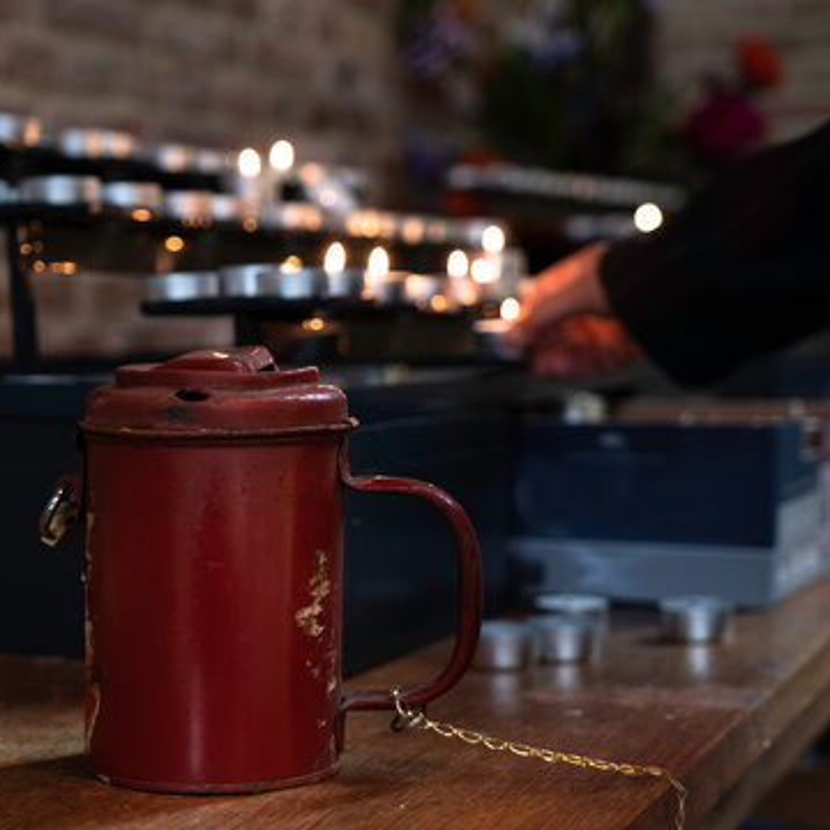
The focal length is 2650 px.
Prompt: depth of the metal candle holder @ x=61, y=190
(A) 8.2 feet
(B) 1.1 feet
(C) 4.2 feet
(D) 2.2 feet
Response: (C)

